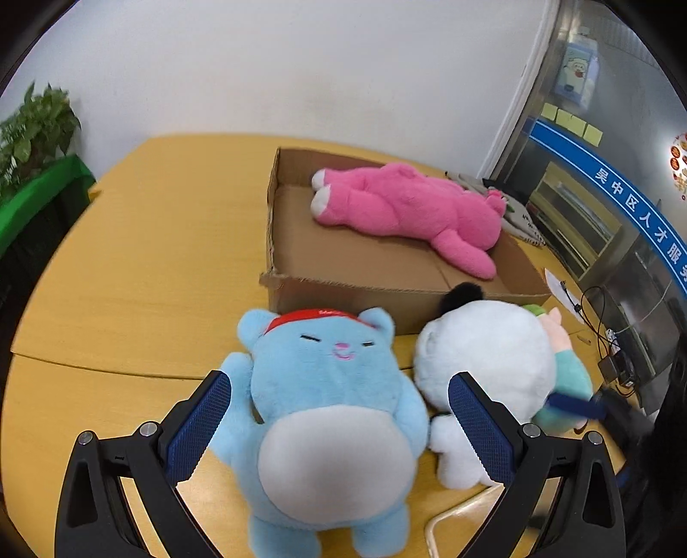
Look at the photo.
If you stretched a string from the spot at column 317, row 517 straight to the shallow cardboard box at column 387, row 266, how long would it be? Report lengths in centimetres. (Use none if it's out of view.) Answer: 33.0 centimeters
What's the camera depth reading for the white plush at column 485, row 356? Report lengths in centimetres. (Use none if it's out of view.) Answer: 18.4 centimeters
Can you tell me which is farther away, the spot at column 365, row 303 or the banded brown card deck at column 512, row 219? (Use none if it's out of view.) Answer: none
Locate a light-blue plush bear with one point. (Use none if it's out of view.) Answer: column 331, row 408
